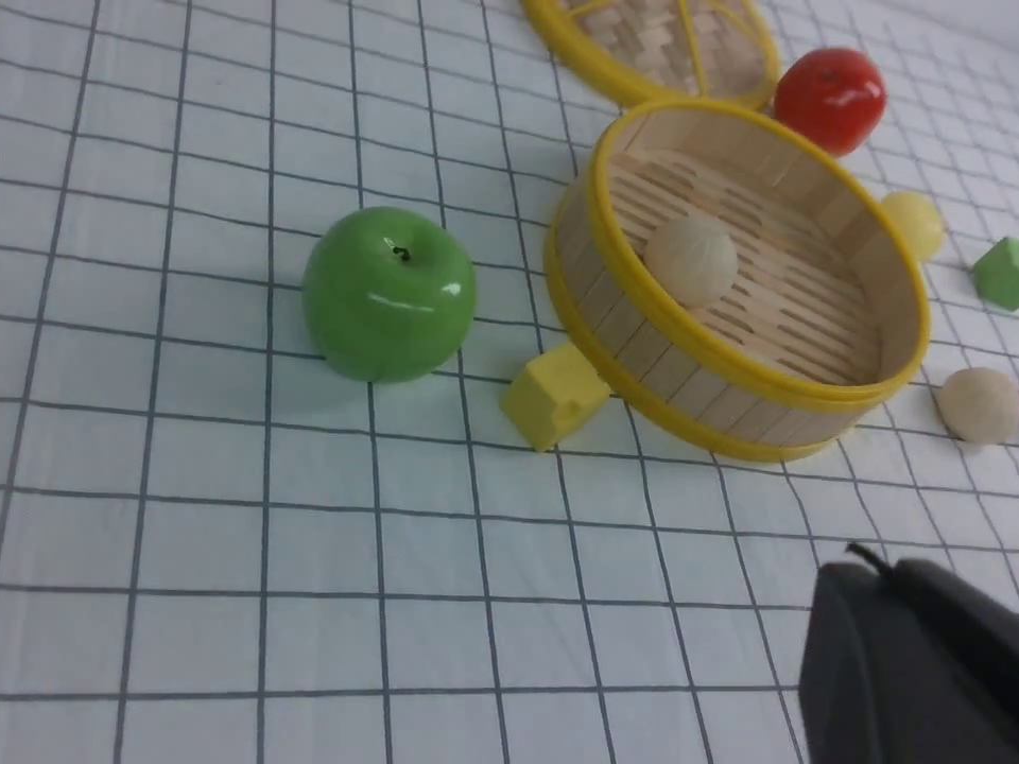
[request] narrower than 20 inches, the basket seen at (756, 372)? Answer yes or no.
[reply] yes
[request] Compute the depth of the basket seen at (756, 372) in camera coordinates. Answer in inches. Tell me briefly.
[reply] I'd estimate 18.5 inches.
